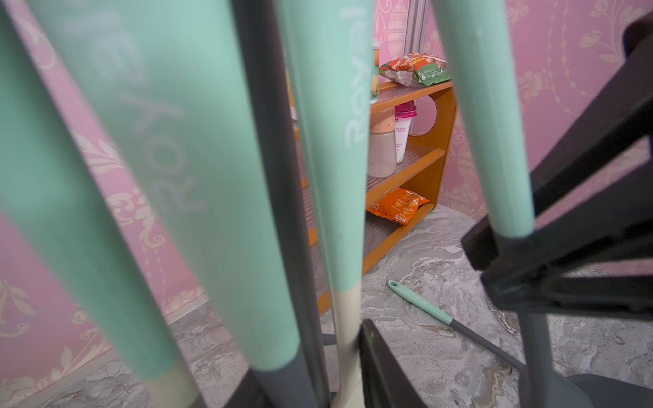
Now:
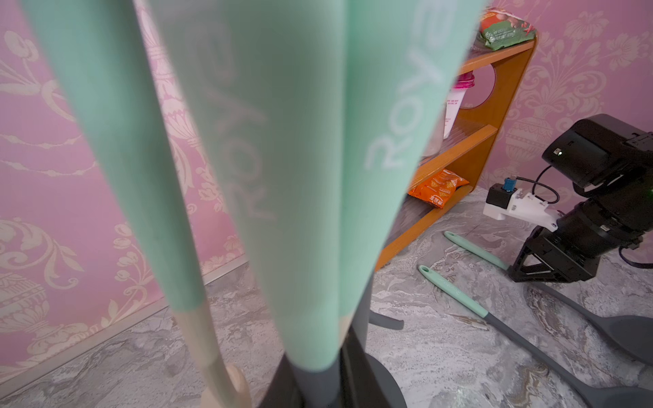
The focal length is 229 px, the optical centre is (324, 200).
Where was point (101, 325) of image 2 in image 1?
[51, 379]
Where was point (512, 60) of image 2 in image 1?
[447, 94]
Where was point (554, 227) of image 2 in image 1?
moved
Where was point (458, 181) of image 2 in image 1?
[419, 199]
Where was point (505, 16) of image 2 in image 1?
[433, 60]
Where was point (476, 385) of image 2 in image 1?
[446, 392]
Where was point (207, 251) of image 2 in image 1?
[173, 286]
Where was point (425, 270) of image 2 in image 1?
[394, 285]
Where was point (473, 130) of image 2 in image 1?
[425, 153]
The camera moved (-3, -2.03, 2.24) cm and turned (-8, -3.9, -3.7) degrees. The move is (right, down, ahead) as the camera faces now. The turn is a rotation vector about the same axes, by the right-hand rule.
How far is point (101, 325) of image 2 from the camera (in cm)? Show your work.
In image 1: (51, 379)
Lens distortion: small, but non-square pixels can throw off triangulation
Estimated depth ≈ 36.8 cm
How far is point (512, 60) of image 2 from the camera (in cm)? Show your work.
In image 1: (447, 94)
Lens distortion: small, but non-square pixels can throw off triangulation
Estimated depth ≈ 39.0 cm
